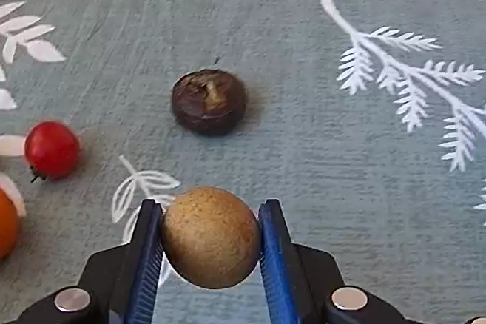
Please work out how wide the dark fruit at pixel (x=209, y=101) is. About 38 mm, judging by the image.
